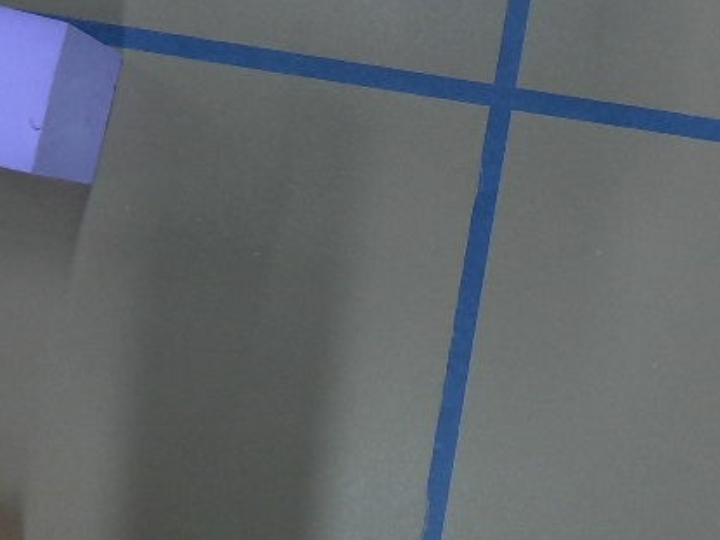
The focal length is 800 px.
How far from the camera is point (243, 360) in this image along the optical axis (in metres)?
0.37

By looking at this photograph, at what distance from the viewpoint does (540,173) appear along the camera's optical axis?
1.176ft

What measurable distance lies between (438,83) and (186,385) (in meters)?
0.18

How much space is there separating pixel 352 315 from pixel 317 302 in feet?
0.06

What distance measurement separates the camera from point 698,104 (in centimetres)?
35.4

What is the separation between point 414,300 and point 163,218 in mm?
120

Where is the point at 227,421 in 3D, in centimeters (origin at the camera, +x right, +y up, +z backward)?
(-6.0, -6.8, -37.0)

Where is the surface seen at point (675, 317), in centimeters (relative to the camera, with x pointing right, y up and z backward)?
(14.3, -2.1, -35.8)

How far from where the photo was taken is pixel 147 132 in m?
0.37

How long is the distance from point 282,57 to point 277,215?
7.2 cm

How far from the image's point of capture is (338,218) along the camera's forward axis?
36.4cm

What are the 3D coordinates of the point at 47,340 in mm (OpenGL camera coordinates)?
(-142, -32, -372)

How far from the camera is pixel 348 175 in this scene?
0.36 meters

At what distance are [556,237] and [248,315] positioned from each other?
5.68 inches

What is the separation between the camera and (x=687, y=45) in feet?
1.16

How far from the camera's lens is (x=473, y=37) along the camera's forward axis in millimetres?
357

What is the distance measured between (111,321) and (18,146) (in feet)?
0.32

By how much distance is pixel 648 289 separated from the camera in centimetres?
35.8
